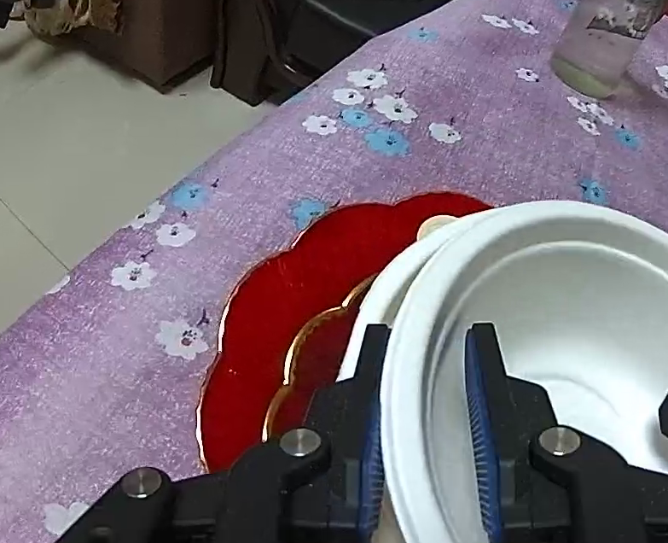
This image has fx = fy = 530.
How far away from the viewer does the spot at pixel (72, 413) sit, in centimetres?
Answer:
The depth is 18.9 cm.
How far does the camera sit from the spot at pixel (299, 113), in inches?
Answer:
Close to 12.1 in.
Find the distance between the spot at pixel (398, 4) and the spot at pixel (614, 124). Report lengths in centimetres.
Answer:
Around 89.7 cm.
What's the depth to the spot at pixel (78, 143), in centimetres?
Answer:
Maybe 127.0 cm.
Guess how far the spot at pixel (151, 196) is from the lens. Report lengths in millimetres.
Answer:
I'd say 1214 mm.
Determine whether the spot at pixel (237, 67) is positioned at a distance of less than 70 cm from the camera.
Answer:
No
